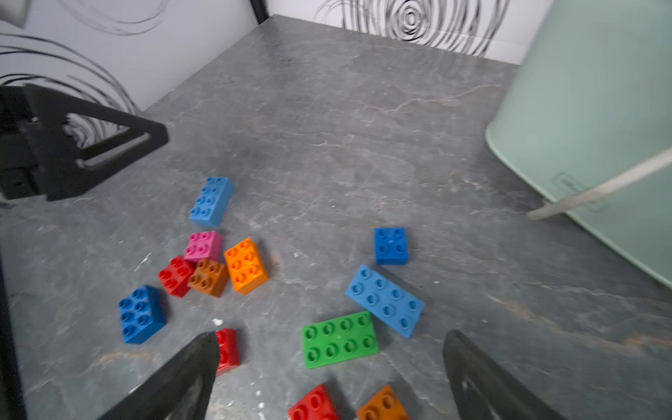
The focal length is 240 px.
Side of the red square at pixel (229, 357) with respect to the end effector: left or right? left
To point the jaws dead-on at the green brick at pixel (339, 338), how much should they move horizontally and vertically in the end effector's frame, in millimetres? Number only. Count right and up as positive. (+8, -97)
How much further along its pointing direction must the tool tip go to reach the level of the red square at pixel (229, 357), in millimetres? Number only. 75
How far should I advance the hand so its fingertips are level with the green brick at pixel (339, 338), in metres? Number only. 0.073
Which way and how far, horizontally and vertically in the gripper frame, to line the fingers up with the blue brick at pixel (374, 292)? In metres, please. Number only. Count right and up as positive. (+0.040, -0.073)
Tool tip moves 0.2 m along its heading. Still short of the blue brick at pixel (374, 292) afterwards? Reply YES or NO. NO
